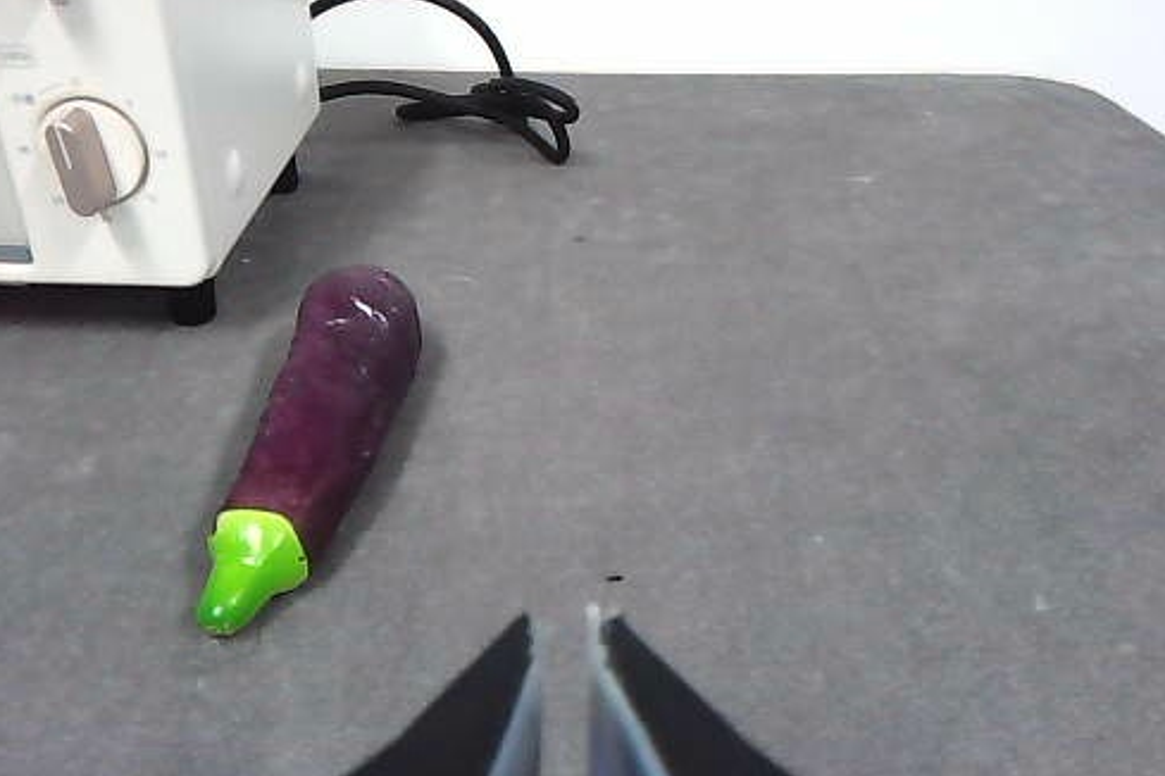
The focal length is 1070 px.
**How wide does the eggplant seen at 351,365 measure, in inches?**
1.3 in

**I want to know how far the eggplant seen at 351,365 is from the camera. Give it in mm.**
340 mm

